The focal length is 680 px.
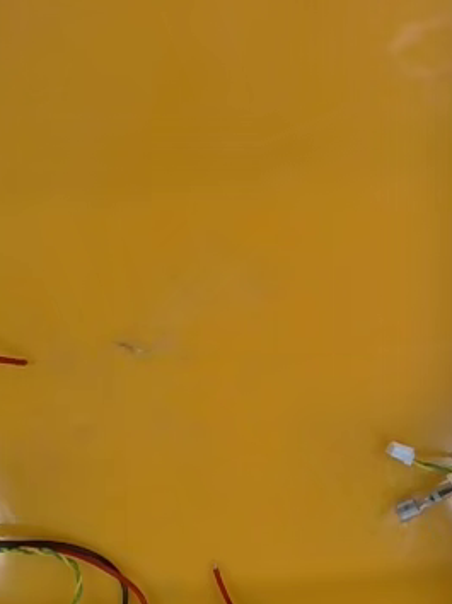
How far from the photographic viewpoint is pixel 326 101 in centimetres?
19.3

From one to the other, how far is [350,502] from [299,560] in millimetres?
30

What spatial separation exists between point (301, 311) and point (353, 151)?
0.051 metres

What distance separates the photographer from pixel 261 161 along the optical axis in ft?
0.646

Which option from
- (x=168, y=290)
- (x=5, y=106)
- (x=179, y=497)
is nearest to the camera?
(x=5, y=106)

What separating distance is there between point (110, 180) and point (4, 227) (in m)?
0.034

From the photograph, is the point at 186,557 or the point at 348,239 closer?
the point at 348,239

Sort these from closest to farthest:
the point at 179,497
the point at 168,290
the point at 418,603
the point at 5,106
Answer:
the point at 5,106 < the point at 168,290 < the point at 179,497 < the point at 418,603

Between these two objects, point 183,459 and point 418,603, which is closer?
point 183,459

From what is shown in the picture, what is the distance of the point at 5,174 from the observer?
0.193 m

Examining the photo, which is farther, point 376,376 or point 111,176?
point 376,376

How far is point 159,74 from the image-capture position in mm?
187

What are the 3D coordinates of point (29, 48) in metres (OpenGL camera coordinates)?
(-0.053, 0.068, -0.183)

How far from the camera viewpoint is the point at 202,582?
24.4 centimetres

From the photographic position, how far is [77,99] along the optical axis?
0.188 meters

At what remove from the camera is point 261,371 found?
21.8cm

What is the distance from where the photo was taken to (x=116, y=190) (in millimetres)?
197

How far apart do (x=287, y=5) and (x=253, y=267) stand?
0.242ft

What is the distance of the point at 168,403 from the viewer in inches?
8.66

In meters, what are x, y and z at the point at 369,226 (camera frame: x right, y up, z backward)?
(0.043, 0.023, -0.206)

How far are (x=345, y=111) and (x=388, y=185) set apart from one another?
2.5cm

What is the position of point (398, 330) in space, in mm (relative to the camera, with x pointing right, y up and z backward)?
(55, -9, -217)

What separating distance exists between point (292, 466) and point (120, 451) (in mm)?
59
